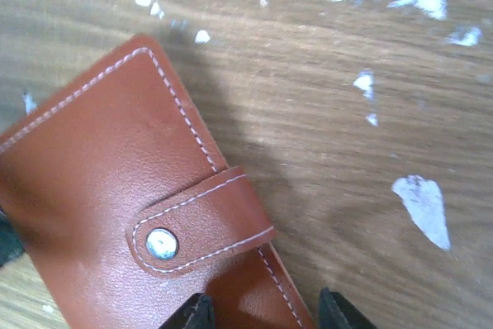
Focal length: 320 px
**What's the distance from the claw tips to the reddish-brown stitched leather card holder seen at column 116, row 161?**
~2.4 inches

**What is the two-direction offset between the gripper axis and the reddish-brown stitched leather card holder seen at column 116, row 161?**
1.7 inches to the left and 1.6 inches up

